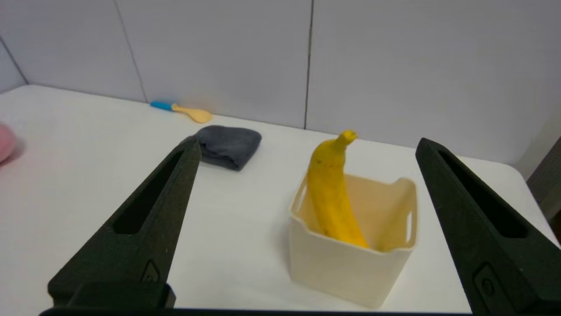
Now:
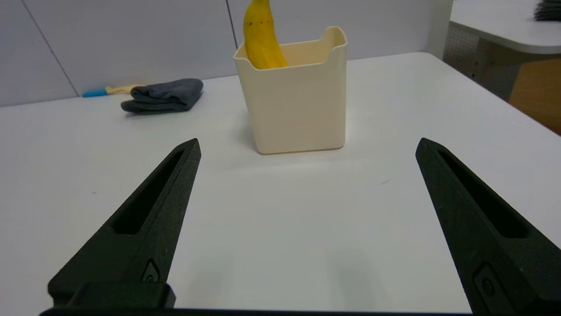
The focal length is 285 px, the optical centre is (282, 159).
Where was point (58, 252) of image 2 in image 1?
out of view
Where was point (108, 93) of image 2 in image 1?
[173, 110]
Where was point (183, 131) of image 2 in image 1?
[228, 202]
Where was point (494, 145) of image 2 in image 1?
out of view
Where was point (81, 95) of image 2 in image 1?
[149, 102]
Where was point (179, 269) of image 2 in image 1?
out of view
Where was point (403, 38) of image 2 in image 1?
[492, 145]
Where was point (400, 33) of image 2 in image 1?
[490, 139]
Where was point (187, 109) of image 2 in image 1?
[238, 170]
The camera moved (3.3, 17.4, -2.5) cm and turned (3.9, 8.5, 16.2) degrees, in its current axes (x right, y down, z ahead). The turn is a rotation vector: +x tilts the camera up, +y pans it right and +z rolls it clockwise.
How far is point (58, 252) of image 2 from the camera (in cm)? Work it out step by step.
Same point in image 1: out of view, so can't triangulate
Depth by eye: about 27.4 cm
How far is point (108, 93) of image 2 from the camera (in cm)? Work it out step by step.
Same point in image 1: (173, 110)
Lens distortion: small
With the camera's turn undone = (173, 110) rotated by (-3.9, -8.5, -16.2) degrees = (115, 167)
Disparity in y = 167 - 93 = 74 px
Pixels from centre = 167 - 159 = 8 px
Depth = (focal length * move down - pixels from centre * move ahead) / disparity = (285 * 17.4 - 8 * (-2.5)) / 74 = (4959 - (-20)) / 74 = 4979 / 74 = 67.3 cm
